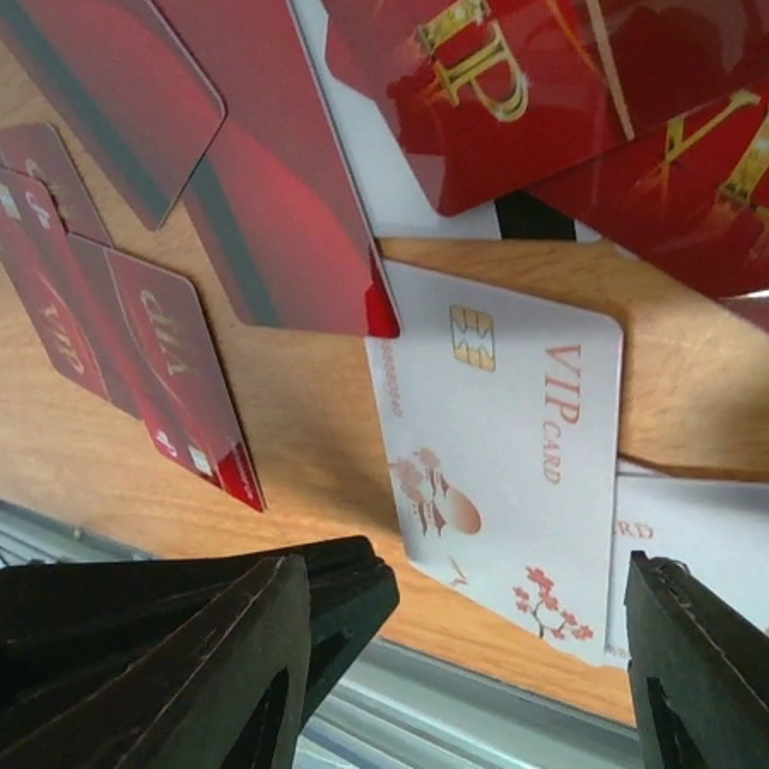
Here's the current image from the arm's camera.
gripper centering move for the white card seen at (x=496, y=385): Right by 5 mm, up by 15 mm.
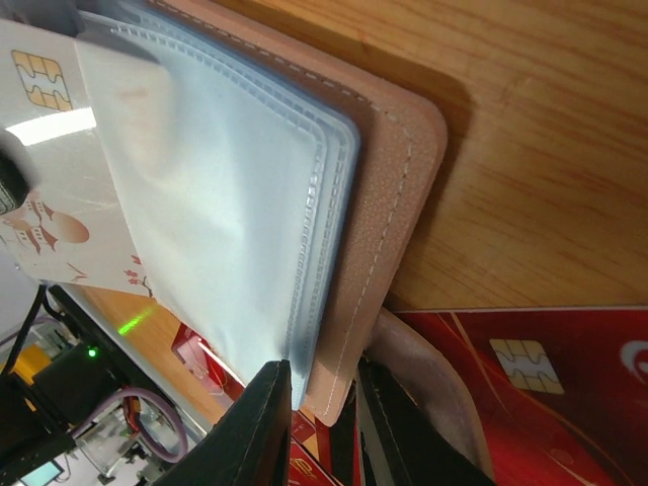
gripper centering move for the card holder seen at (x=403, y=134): Right by 10 mm, up by 62 mm.
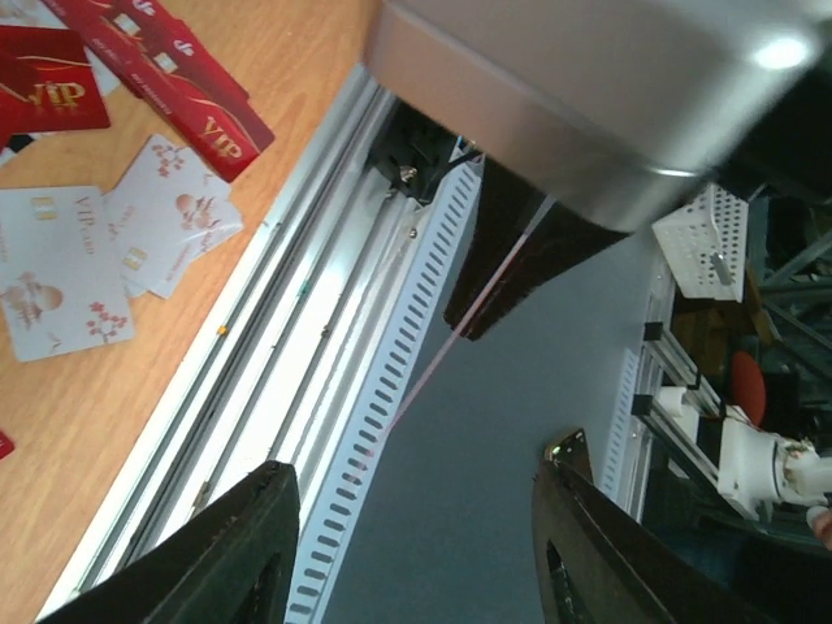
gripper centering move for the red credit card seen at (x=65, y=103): Left by 190 mm, up by 53 mm.
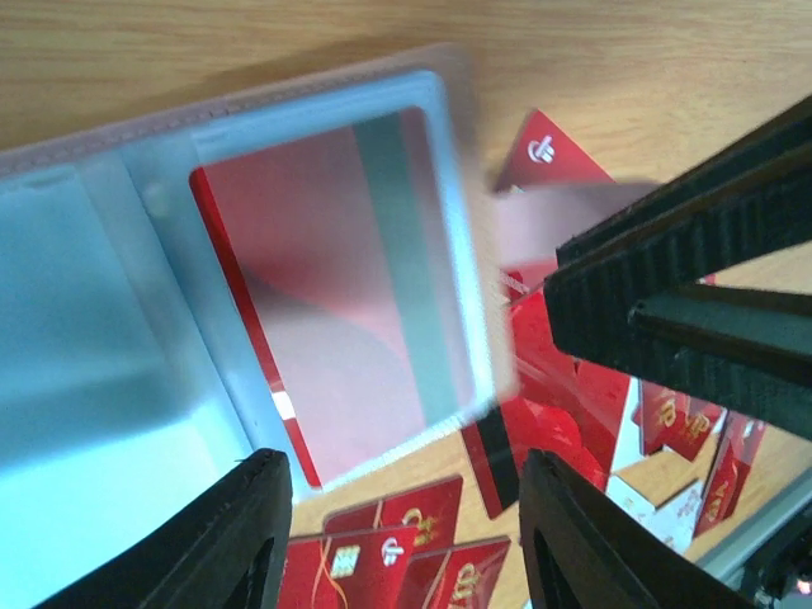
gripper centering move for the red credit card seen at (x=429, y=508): Right by 8 mm, down by 69 mm.
